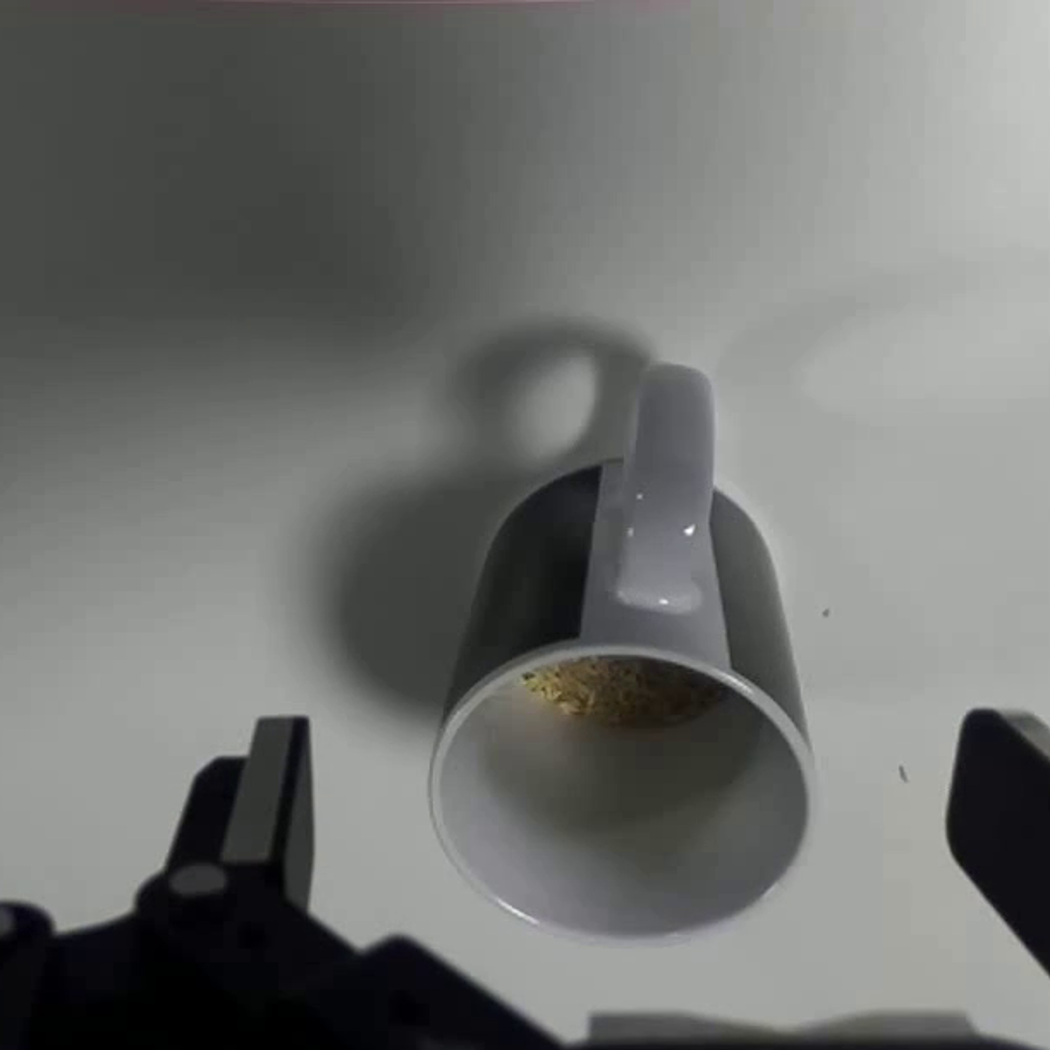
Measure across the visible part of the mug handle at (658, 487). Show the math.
True size ≈ 1.9 cm
Edges: (624, 484), (711, 492)
Apparent size = √((711 − 624)² + (492 − 484)²) = 87 px
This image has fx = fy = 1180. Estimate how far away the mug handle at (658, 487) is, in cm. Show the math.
Depth = focal length × true size ÷ apparent size = 1180 × 1.9 ÷ 87 = 25.8 cm
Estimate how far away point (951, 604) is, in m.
0.334
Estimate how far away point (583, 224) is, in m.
0.300
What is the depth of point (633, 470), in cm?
25.9
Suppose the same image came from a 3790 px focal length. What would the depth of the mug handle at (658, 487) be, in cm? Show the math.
Depth = focal length × true size ÷ apparent size = 3790 × 1.9 ÷ 87 = 82.8 cm
